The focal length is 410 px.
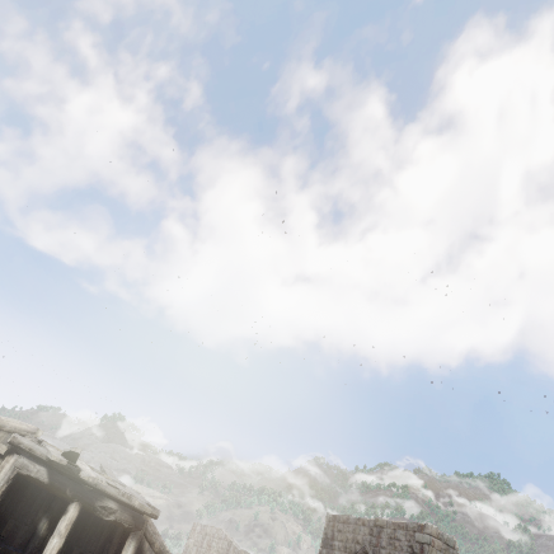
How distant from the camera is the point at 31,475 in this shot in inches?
418

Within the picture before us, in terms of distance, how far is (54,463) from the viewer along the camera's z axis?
36.2ft

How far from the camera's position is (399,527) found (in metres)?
16.7

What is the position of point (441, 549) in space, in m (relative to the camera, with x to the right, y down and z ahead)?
(6.60, 11.19, 15.75)

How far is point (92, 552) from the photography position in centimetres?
1267

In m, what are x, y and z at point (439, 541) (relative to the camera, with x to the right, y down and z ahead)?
(6.49, 10.87, 15.77)

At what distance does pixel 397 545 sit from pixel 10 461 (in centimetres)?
1512

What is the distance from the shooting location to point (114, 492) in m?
11.8

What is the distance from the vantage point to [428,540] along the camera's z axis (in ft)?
50.7

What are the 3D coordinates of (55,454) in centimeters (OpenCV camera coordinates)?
(-638, 518, 1072)

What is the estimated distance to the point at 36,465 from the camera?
10.8m

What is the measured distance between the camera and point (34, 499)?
39.9 feet

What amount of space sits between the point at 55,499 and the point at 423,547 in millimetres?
14015

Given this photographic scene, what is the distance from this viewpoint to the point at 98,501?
11499mm
